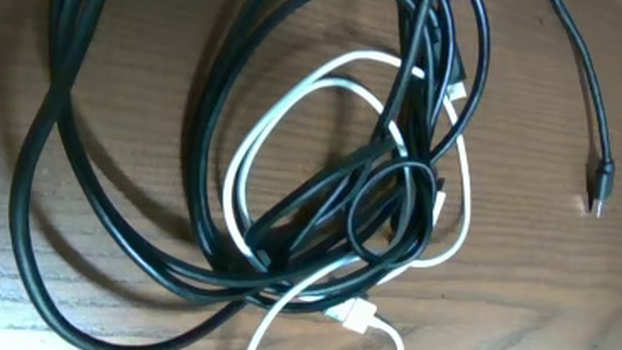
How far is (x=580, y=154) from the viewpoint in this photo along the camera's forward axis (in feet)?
1.063

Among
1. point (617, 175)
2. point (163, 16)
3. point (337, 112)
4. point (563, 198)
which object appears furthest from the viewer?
point (617, 175)

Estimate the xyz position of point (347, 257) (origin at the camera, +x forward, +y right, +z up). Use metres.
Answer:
(0.224, 0.015, -0.034)

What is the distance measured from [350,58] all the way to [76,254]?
0.129 m

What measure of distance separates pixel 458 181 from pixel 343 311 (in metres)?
0.088

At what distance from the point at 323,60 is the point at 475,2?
8.7cm

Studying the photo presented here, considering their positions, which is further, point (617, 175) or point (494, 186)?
point (617, 175)

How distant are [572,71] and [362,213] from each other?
0.548ft

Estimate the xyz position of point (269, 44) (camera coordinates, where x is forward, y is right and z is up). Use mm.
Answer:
(209, -16, 49)

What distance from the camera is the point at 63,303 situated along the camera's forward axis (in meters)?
0.176

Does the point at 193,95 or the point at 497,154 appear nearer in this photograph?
the point at 193,95

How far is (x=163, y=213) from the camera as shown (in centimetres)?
19.2

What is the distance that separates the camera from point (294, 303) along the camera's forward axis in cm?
21.8

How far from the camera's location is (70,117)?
6.73 inches

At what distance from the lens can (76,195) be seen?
17.6cm

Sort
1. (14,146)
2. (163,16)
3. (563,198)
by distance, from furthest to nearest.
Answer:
(563,198) → (163,16) → (14,146)

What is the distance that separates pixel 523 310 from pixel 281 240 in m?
0.167

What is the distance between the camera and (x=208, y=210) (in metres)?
0.198

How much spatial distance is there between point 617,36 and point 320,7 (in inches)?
8.42

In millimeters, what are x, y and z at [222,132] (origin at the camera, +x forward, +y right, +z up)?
(201, -33, 15)

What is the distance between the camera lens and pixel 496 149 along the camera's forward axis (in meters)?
0.283

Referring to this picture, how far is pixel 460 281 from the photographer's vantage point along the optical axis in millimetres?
277

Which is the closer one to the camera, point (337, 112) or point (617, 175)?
point (337, 112)
